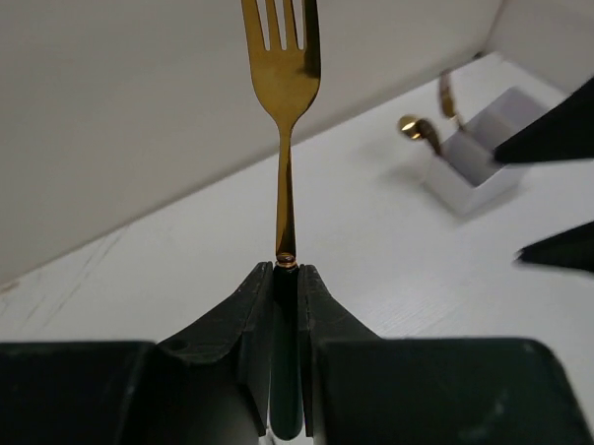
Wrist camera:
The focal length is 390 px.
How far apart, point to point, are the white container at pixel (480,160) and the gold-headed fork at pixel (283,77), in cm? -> 52.7
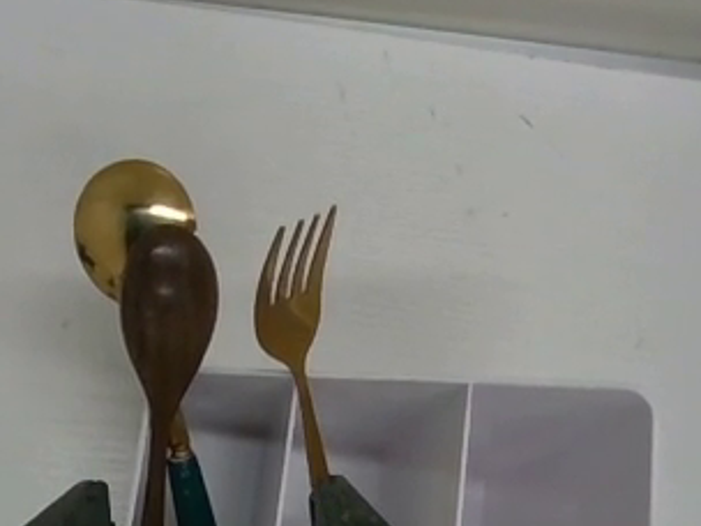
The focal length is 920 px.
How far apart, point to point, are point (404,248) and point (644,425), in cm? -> 17.0
